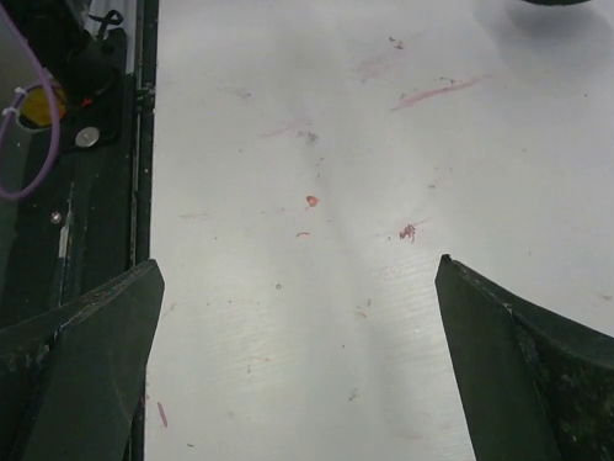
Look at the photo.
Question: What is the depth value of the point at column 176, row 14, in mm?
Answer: It's roughly 630 mm from the lens.

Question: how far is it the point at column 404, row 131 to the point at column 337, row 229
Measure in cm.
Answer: Estimated: 12.1 cm.

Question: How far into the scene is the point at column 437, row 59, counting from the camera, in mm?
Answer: The camera is 494 mm from the point at column 437, row 59.

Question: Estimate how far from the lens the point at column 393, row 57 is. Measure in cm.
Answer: Roughly 50.9 cm from the viewpoint.

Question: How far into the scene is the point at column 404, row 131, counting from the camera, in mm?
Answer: Somewhere near 459 mm.

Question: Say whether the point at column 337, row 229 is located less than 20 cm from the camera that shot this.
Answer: No

